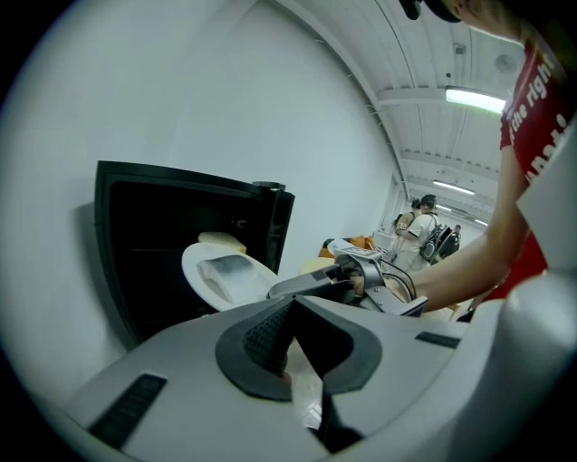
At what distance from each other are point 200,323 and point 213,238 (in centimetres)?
29.7

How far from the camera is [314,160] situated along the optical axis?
45.13 inches

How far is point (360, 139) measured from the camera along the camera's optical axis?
1.49m

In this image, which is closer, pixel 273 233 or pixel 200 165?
pixel 273 233

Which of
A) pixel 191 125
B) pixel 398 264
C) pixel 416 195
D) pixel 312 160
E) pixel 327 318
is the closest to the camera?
pixel 327 318

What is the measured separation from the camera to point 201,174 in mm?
228

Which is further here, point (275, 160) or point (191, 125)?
point (275, 160)

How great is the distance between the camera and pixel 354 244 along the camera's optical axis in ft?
6.28

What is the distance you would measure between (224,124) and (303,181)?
0.75 metres

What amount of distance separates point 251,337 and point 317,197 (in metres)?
1.36

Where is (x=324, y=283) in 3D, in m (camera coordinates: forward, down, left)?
(0.156, 0.063, -0.043)

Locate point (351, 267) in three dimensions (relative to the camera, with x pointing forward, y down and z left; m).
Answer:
(0.182, 0.053, -0.089)

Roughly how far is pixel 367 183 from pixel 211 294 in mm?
2411

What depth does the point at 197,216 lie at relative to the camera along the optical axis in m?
0.32

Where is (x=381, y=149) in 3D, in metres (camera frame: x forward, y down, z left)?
(1.996, -1.517, -1.715)

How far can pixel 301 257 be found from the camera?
4.890 ft

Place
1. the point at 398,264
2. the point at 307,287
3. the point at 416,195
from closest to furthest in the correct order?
the point at 307,287
the point at 398,264
the point at 416,195

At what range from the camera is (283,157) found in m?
0.95

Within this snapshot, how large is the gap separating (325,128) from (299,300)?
58.04 inches

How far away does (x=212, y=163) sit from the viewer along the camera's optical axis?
0.67m

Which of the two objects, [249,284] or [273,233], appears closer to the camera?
[249,284]

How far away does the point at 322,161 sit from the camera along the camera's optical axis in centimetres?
120.7

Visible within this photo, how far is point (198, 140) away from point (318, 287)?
0.86 metres
